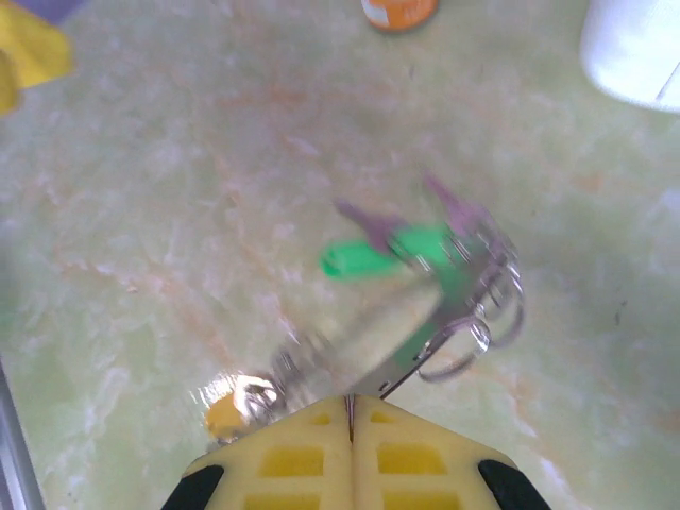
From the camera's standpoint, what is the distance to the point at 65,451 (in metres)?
0.263

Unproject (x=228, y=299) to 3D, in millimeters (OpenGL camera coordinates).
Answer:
(-73, -28, -263)

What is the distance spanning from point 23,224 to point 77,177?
0.192 feet

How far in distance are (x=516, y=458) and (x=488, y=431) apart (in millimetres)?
17

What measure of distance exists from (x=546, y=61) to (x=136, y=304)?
30.8cm

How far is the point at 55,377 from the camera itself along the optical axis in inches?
11.10

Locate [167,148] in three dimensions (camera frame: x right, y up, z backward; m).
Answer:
(-0.135, 0.082, -0.316)

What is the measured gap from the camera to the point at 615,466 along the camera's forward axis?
185 millimetres

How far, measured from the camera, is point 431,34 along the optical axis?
0.280 m

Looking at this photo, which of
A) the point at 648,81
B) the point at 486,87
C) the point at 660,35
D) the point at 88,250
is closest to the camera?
the point at 660,35

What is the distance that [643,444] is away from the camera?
185mm

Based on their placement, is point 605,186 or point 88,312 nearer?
point 605,186

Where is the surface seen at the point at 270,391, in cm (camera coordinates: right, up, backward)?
(-4.2, -7.8, -23.9)

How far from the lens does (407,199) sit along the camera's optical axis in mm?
250

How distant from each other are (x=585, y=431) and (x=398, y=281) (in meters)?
0.116

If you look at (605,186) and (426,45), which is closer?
(605,186)

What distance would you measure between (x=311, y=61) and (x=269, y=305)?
0.181 metres

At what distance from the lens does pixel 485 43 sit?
0.875 feet

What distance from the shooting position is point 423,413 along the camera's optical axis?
213 mm

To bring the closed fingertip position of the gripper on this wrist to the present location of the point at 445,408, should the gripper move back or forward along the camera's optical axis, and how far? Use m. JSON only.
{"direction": "forward", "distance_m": 0.118}

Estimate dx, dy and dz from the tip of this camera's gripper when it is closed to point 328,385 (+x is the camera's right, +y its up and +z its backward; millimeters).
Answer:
(-10, -36, -138)

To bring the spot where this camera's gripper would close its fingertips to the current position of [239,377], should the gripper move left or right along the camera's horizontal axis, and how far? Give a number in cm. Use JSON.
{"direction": "left", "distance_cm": 6.3}

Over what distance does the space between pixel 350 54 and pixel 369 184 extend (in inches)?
4.14

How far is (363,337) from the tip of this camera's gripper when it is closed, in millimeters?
141

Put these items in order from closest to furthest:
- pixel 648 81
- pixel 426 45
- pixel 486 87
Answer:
pixel 648 81, pixel 486 87, pixel 426 45

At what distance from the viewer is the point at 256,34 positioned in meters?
0.325

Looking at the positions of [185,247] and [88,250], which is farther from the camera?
[88,250]
